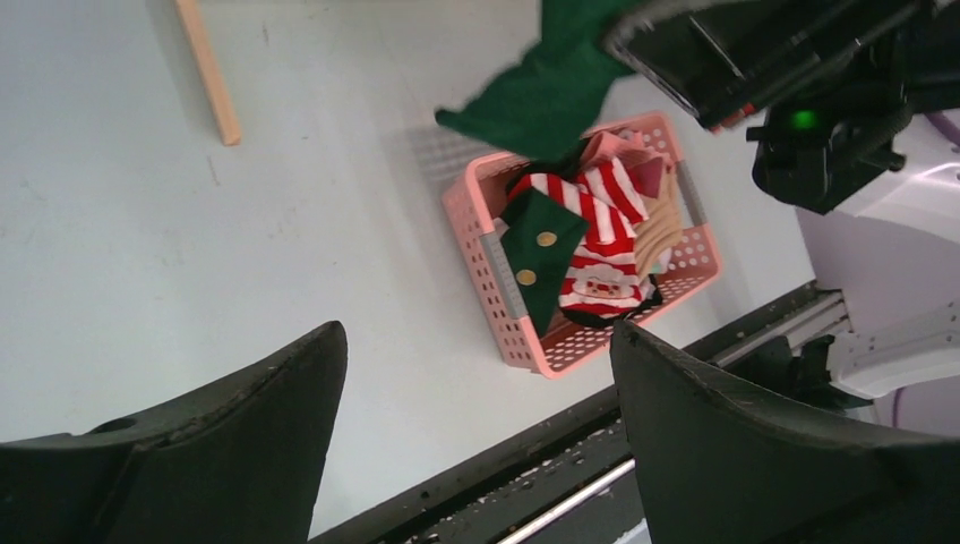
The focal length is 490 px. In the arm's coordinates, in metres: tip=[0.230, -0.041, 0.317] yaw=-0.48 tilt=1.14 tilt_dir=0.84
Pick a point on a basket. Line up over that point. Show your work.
Basket: pixel (471, 221)
Spot straight below the gripper: (311, 359)
Error right in the picture ≈ 0.128 m
Error up in the picture ≈ 0.126 m
Picture right, in the arm's axes = (cos(yaw), sin(yaw)) = (cos(-0.48), sin(-0.48)) = (0.887, -0.462)
Picture up, in the arm's axes = (-sin(yaw), cos(yaw)) = (0.462, 0.887)
Move = error right × picture right + error up × picture up = 0.128 × (0.887, -0.462) + 0.126 × (0.462, 0.887) = (0.172, 0.053) m
Goal = tip + move = (0.230, -0.041) + (0.172, 0.053) = (0.402, 0.012) m
Length of the move = √(0.172² + 0.053²) = 0.180 m
Lined up before moving (within 0.02 m)? 0.180 ≥ 0.02, so no
